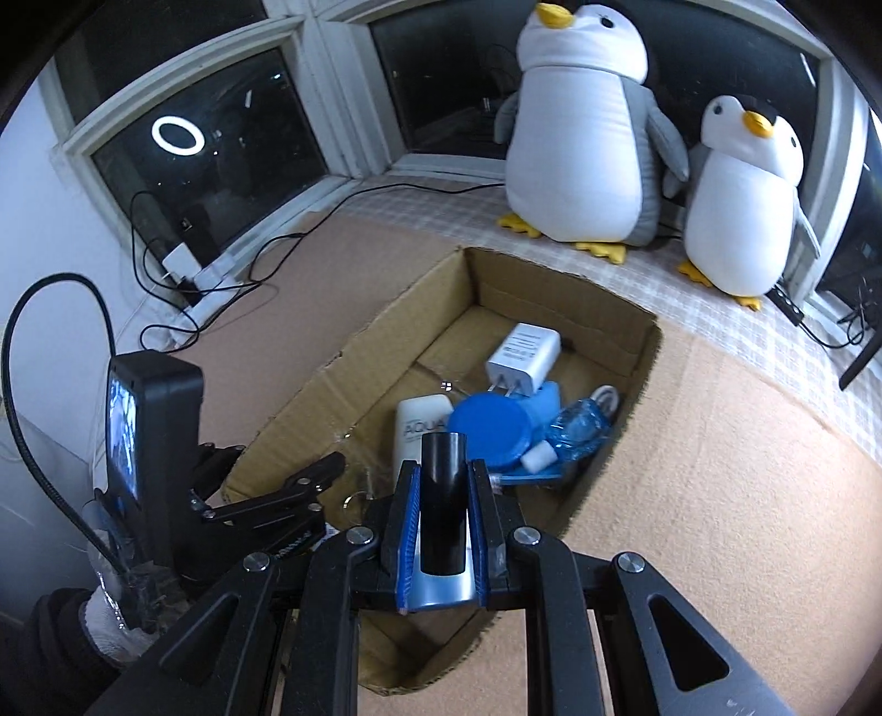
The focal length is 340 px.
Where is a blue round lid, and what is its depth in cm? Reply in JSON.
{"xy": [497, 428], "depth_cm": 19.3}
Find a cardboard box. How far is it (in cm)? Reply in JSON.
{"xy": [439, 331], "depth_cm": 28.0}
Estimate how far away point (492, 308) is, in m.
0.28
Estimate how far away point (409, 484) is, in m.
0.11
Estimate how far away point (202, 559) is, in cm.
10.6
